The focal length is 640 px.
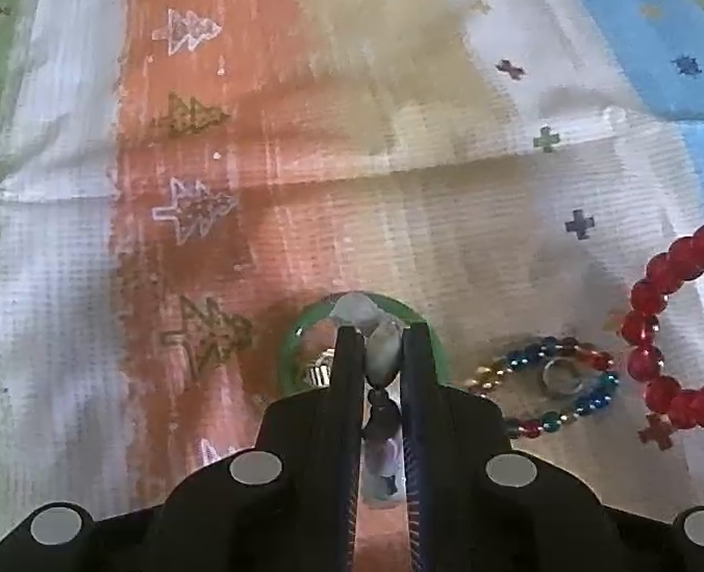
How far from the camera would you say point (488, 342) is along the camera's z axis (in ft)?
0.950

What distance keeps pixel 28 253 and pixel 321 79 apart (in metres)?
0.187

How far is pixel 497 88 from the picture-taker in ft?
1.156

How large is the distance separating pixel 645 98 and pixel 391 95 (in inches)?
6.48

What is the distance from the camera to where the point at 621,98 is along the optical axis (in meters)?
0.359

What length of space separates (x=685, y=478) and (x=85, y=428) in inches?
10.34

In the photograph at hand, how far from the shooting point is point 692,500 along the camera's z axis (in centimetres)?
24.9

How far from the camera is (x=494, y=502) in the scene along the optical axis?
0.258 feet

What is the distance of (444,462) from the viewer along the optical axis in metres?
0.088

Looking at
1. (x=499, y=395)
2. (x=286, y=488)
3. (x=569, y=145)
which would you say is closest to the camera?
(x=286, y=488)

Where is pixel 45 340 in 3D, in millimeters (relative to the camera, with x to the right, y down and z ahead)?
(-138, 28, 267)

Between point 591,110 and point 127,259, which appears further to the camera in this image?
point 591,110

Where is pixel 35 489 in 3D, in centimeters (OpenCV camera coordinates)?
(-13.1, 8.9, 23.6)

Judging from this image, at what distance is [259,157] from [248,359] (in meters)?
0.108

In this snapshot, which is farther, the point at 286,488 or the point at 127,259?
the point at 127,259

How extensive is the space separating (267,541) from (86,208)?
0.859 ft

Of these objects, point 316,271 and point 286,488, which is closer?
point 286,488

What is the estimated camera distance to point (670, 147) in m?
0.336

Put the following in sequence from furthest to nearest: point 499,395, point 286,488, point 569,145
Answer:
point 569,145
point 499,395
point 286,488

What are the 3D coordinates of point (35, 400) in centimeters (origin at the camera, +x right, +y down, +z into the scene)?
(-13.7, 5.4, 25.4)

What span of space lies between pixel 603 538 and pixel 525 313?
0.769 feet

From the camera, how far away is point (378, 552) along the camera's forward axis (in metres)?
0.245

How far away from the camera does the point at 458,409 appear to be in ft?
0.325
